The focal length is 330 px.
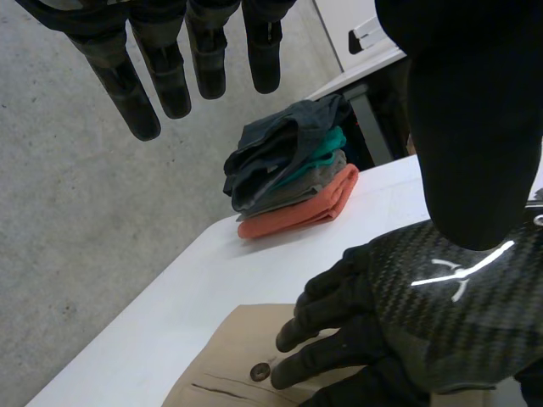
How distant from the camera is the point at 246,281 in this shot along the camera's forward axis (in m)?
0.523

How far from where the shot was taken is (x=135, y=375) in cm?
43.8

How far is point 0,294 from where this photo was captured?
53.2 centimetres

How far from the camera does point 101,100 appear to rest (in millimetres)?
776

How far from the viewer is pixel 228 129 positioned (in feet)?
3.814

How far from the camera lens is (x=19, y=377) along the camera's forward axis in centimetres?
52.5

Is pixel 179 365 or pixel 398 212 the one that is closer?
pixel 179 365

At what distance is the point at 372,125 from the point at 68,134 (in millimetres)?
1299

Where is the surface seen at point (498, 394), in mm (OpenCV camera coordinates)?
(145, 121, 212)

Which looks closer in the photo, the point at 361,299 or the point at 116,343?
the point at 361,299

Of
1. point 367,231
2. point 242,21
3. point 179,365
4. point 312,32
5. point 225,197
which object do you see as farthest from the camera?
point 312,32

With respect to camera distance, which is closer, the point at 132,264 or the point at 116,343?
the point at 116,343

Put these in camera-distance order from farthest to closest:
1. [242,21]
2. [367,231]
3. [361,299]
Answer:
[242,21] > [367,231] > [361,299]

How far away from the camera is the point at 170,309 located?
57.4 centimetres

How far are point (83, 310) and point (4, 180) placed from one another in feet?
0.894

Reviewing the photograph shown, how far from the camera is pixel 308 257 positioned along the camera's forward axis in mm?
501

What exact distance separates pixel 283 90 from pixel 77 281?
4.232 feet

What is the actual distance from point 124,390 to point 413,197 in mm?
483

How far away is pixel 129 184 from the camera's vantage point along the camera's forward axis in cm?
78.1

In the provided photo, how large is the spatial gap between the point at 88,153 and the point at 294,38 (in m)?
1.581

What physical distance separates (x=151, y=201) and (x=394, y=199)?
0.572 meters

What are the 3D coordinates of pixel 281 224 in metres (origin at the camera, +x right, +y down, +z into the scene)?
(0.016, 0.032, 0.599)

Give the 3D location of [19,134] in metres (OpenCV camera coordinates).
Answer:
(-0.470, -0.134, 0.614)
